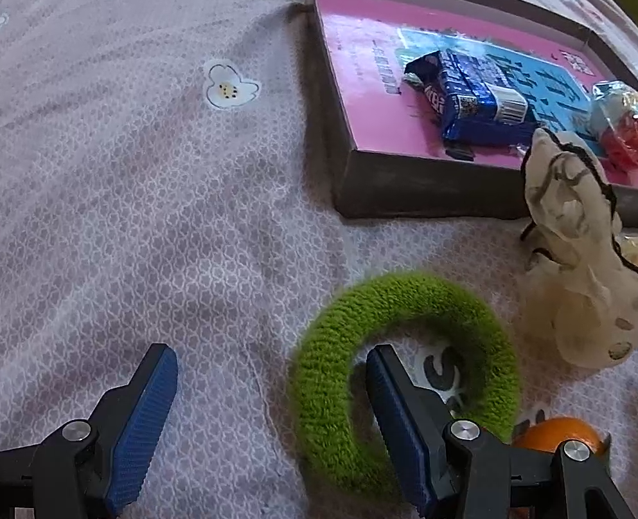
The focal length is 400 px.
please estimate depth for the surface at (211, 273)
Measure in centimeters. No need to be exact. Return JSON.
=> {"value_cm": 13}
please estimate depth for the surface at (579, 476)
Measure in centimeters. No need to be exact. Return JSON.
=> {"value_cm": 6}
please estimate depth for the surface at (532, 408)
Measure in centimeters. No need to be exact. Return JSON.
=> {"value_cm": 13}
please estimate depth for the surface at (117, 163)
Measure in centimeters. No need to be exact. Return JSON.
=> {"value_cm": 14}
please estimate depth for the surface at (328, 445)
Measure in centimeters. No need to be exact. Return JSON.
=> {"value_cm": 10}
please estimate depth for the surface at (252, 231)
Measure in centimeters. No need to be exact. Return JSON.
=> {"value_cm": 14}
